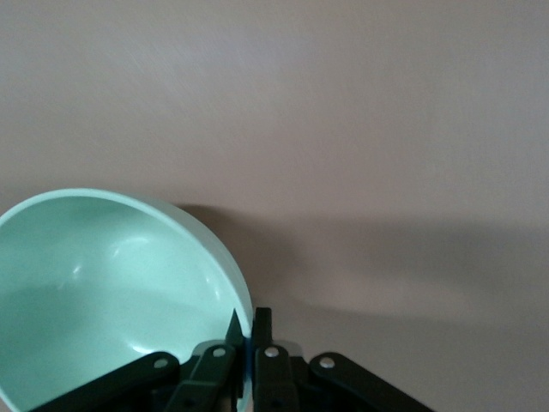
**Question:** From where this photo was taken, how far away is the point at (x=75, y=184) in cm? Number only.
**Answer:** 19.9

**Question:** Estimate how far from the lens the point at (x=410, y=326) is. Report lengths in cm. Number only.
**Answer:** 18.6

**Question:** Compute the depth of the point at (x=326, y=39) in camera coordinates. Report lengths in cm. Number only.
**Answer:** 16.9

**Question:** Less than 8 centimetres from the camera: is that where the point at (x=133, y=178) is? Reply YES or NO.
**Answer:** NO

